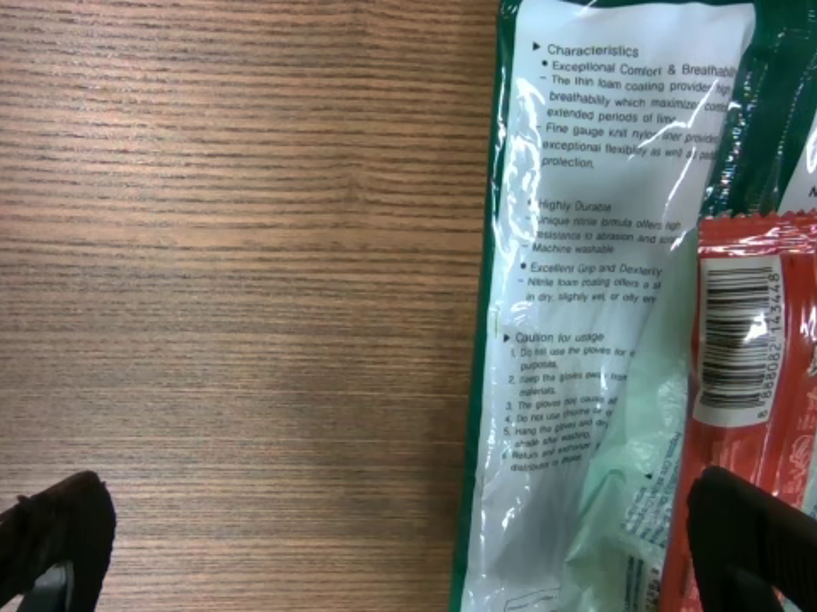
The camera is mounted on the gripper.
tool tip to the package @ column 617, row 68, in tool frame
right: 1.9 in, up: 2.6 in and forward: 2.5 in
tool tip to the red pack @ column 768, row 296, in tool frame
right: 2.6 in, up: 1.2 in and forward: 0.8 in
